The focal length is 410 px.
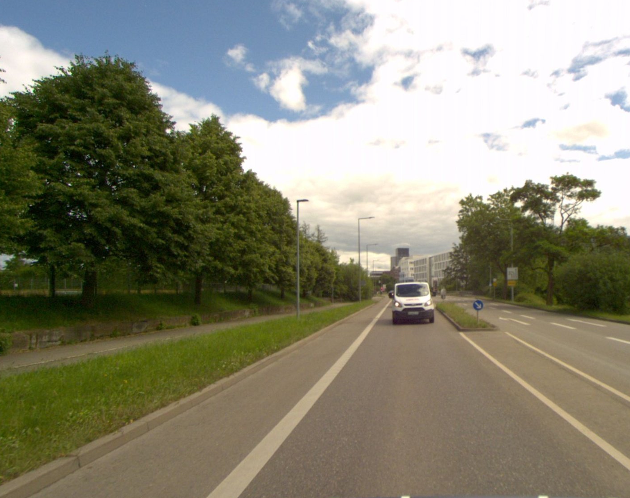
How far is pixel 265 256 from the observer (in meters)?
29.0

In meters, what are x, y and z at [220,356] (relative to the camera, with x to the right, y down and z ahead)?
(-2.05, 2.52, 9.93)

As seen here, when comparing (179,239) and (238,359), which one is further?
(179,239)

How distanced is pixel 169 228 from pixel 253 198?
8277mm

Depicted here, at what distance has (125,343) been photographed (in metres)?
17.4

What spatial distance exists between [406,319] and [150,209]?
1140cm

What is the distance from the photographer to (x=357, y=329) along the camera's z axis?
17.9 meters

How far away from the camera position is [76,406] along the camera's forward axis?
6.07m

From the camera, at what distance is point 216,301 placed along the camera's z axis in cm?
3218

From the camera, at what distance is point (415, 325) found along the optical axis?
17.0 m

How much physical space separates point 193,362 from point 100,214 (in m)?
10.6

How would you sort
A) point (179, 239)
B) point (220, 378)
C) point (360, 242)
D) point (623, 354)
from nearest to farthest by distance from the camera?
point (220, 378) < point (623, 354) < point (179, 239) < point (360, 242)

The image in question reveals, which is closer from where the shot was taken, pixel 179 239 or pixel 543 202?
pixel 179 239

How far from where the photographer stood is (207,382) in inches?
296

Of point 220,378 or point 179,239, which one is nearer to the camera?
point 220,378

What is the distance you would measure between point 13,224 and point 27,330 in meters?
5.22

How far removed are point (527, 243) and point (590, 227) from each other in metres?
6.07

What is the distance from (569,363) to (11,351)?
1636cm

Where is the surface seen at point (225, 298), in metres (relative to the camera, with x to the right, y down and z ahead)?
(-6.63, 4.09, 34.56)

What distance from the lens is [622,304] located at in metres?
20.5

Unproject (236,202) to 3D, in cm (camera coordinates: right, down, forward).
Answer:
(-447, -279, 2769)

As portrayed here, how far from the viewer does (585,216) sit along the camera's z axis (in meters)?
32.8

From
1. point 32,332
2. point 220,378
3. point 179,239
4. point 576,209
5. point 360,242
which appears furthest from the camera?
point 360,242
